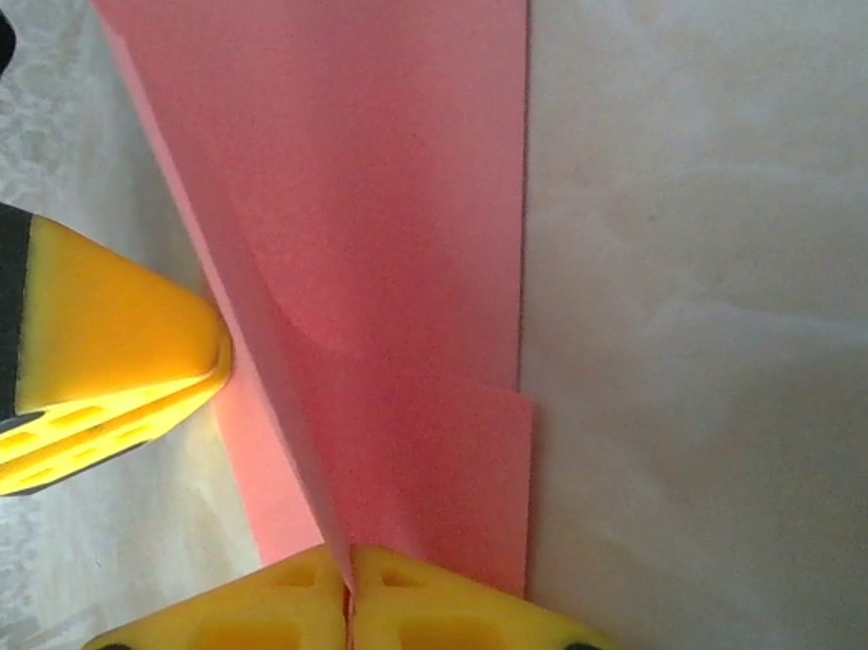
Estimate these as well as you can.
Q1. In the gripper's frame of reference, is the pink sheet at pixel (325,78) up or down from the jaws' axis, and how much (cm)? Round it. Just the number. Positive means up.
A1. 6

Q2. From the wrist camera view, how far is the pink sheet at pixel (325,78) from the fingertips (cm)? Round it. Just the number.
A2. 8

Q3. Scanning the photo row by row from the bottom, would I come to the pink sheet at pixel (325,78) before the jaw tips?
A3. no

